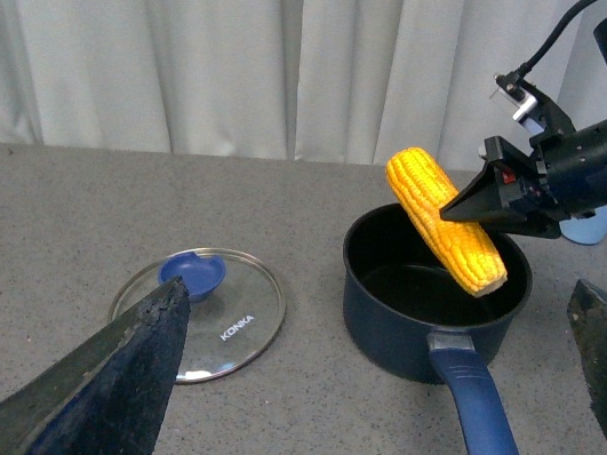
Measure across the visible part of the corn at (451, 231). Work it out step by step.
Physical size ≈ 14.4 cm
Edges: (399, 152), (491, 292)
Apparent size = √((491 − 399)² + (292 − 152)²) = 168 px
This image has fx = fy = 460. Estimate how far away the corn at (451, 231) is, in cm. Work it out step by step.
Depth = focal length × physical size / apparent size = 460 × 14.4 / 168 = 39.4 cm
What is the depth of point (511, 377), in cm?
41.5
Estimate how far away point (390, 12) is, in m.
0.612
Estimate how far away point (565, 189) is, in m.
0.297
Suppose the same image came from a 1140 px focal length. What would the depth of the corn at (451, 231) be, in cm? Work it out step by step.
Depth = focal length × physical size / apparent size = 1140 × 14.4 / 168 = 97.7 cm
